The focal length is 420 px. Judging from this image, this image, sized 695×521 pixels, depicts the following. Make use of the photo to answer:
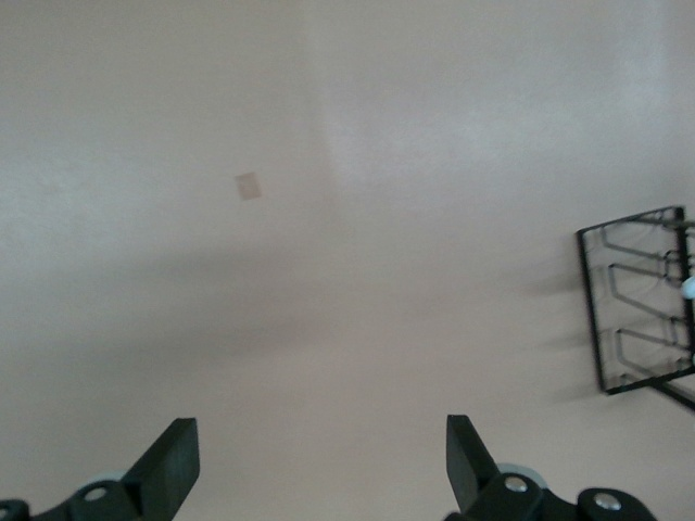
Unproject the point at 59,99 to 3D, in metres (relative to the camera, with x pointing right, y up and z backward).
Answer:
(-0.327, 0.186, -0.468)

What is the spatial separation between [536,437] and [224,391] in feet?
1.388

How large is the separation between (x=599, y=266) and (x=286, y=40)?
1.544 feet

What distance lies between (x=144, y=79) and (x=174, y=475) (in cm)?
47.1

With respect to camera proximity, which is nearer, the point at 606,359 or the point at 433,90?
the point at 433,90

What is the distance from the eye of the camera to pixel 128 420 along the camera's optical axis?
0.534 m

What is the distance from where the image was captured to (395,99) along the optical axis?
19.20 inches

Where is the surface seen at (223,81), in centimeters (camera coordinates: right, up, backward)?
(-14.5, 20.8, -47.4)

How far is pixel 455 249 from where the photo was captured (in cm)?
52.1

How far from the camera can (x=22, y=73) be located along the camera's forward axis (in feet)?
1.513

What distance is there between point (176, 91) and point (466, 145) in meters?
0.341

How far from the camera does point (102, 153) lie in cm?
47.9

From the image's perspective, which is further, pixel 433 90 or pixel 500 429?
pixel 500 429

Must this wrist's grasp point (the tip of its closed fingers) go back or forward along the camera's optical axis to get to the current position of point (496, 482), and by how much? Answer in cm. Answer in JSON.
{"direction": "back", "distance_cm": 5.7}

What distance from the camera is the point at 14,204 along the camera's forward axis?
19.03 inches

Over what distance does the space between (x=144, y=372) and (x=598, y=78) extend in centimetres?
65.9

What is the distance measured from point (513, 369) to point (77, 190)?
58.0cm

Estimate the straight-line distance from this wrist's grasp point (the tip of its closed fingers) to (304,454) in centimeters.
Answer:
43.7

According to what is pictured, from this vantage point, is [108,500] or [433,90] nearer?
[108,500]

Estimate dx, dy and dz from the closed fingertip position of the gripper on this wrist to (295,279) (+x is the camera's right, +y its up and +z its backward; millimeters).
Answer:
(-57, 45, -352)

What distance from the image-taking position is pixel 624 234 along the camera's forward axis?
0.527 m

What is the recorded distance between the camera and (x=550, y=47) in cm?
48.7

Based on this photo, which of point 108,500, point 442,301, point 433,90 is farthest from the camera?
point 442,301

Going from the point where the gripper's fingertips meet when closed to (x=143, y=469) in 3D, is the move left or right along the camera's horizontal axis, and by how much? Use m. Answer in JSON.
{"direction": "left", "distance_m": 0.047}

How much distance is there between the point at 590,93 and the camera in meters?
0.498

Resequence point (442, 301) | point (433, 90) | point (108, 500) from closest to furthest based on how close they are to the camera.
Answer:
point (108, 500)
point (433, 90)
point (442, 301)

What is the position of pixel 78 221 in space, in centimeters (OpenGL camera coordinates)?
(-32.0, 5.1, -49.1)
